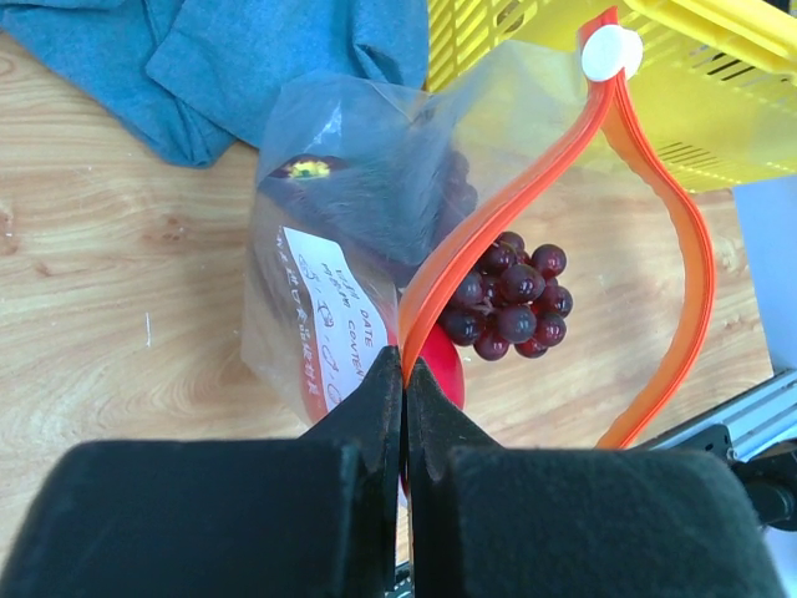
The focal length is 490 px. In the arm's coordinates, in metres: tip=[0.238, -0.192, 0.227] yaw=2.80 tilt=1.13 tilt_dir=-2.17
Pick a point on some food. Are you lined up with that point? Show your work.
Food: at (511, 302)
Spot straight below the gripper: (263, 380)
Error right in the image ≈ 0.077 m
Error up in the image ≈ 0.035 m
Image right, in the arm's axes = (cos(yaw), sin(yaw)) = (cos(2.80), sin(2.80)) = (-0.942, 0.335)
Image up, in the arm's axes = (-sin(yaw), cos(yaw)) = (-0.335, -0.942)
Move = error right * image right + error up * image up = 0.077 * (-0.942, 0.335) + 0.035 * (-0.335, -0.942) = (-0.084, -0.007) m
Goal = tip + move = (0.238, -0.192) + (-0.084, -0.007) = (0.154, -0.199) m
Distance to move = sqrt((-0.084)^2 + (-0.007)^2) = 0.084 m
Lined up (within 0.02 m)? 0.084 >= 0.02, so no
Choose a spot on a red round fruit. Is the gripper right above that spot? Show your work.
Red round fruit: at (552, 329)
Spot straight below the gripper: (263, 380)
Error right in the image ≈ 0.104 m
Error up in the image ≈ 0.024 m
Image right, in the arm's axes = (cos(yaw), sin(yaw)) = (cos(2.80), sin(2.80)) = (-0.942, 0.335)
Image up, in the arm's axes = (-sin(yaw), cos(yaw)) = (-0.335, -0.942)
Move = error right * image right + error up * image up = 0.104 * (-0.942, 0.335) + 0.024 * (-0.335, -0.942) = (-0.106, 0.012) m
Goal = tip + move = (0.238, -0.192) + (-0.106, 0.012) = (0.132, -0.180) m
Distance to move = sqrt((-0.106)^2 + 0.012^2) = 0.107 m
Lined up (within 0.02 m)? 0.107 >= 0.02, so no
